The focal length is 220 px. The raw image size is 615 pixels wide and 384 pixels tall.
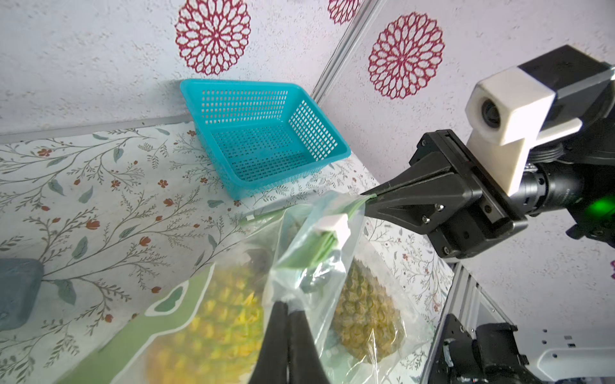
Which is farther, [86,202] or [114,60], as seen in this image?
[114,60]

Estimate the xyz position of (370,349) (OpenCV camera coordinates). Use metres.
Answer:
(0.110, 0.210, 0.302)

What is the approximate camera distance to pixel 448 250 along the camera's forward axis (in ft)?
0.601

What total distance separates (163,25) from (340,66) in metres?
0.563

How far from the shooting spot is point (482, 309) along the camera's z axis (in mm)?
602

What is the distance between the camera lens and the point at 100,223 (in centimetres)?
32.6

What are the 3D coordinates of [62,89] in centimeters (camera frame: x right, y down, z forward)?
(-37.9, -15.6, 35.3)

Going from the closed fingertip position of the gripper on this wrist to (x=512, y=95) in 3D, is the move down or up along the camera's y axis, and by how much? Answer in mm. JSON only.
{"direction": "up", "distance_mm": 99}

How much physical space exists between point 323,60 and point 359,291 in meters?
0.654

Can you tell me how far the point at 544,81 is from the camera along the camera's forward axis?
0.115 meters

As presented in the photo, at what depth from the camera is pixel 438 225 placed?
0.185 meters

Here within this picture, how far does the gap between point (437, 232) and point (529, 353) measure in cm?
41.3

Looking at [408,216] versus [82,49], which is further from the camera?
[82,49]

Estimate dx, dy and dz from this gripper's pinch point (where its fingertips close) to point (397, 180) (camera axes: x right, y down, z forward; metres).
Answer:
(0.091, -0.059, 0.091)

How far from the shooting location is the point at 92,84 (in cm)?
37.4

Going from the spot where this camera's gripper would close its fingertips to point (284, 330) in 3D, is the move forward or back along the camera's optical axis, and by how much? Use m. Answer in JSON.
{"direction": "back", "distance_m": 0.021}

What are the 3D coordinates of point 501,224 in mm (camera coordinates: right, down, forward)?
(152, 23, 156)

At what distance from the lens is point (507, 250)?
59.0 cm

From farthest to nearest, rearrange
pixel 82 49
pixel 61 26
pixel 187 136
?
pixel 187 136 → pixel 82 49 → pixel 61 26

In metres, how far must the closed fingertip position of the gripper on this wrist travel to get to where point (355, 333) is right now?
0.284

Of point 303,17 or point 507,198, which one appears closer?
point 507,198

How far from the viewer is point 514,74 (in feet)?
0.404

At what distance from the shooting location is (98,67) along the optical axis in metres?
0.362

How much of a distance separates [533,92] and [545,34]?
0.583 metres

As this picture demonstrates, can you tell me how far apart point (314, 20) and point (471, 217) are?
586 mm

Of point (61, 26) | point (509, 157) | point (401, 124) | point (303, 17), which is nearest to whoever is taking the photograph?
point (509, 157)

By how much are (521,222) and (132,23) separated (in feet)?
1.754
